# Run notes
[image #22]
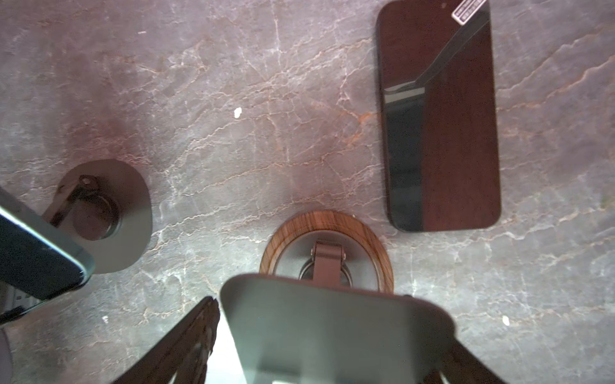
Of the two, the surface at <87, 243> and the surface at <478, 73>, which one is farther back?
surface at <87, 243>

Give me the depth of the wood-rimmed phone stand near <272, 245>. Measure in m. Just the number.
0.156

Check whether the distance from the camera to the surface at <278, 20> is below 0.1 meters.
No.

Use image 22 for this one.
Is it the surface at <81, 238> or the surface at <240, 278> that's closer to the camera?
surface at <240, 278>

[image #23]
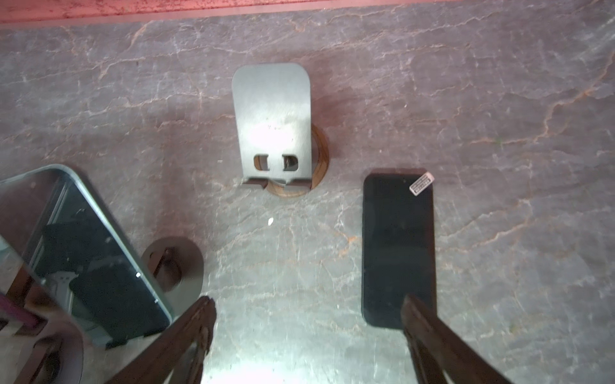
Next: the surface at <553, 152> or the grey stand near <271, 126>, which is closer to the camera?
grey stand near <271, 126>

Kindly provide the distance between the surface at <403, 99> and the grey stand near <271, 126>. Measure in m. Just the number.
0.172

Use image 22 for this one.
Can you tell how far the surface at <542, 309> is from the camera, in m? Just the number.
0.146

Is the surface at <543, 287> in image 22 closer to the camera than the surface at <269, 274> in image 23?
Yes.

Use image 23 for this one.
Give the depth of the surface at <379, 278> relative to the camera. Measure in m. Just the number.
0.221

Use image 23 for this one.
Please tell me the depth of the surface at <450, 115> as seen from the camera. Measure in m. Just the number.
0.254

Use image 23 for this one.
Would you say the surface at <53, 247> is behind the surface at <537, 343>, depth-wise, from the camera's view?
No.

